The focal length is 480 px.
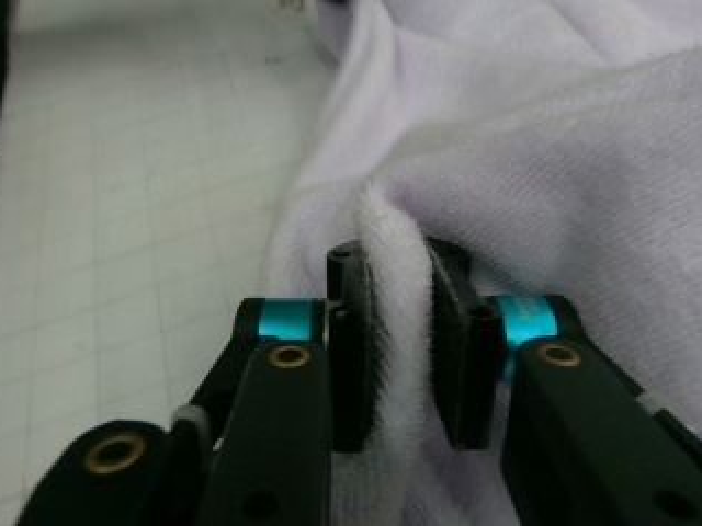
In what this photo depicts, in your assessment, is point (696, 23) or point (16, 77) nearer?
point (696, 23)

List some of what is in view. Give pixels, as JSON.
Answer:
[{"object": "towel", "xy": [648, 165]}]

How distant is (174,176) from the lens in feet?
0.679

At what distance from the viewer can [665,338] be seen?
0.090 m

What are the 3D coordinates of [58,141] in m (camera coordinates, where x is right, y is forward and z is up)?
(-0.143, 0.230, 0.060)

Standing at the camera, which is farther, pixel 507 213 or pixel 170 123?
pixel 170 123

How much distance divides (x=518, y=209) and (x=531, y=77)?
0.359ft

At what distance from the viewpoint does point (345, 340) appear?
8.0 cm

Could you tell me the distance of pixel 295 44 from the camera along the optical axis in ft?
0.821

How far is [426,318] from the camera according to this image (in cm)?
9.1

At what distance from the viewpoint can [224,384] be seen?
0.073 m

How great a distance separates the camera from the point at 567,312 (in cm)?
8.3

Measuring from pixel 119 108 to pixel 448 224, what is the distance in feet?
0.661

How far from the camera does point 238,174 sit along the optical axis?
203 millimetres

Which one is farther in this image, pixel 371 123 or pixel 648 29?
pixel 648 29

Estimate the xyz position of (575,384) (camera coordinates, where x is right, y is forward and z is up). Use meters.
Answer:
(0.029, 0.062, -0.016)

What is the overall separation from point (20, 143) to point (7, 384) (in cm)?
13.1

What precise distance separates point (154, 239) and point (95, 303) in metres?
0.032
